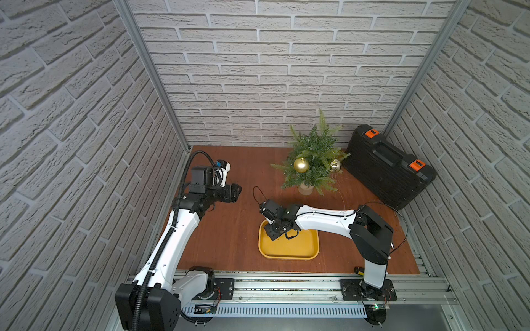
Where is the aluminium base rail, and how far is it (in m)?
(226, 289), 0.750 m
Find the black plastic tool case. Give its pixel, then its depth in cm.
(394, 177), 86.3 cm
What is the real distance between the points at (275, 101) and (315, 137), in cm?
36.7
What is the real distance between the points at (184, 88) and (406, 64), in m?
1.03
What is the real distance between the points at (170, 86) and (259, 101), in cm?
43.6
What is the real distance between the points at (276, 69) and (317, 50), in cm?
19.1
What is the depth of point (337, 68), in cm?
90.2
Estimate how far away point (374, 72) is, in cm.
91.5
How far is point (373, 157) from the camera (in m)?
0.92
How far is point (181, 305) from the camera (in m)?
0.45
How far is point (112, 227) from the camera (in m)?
0.69
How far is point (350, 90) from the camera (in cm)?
99.2
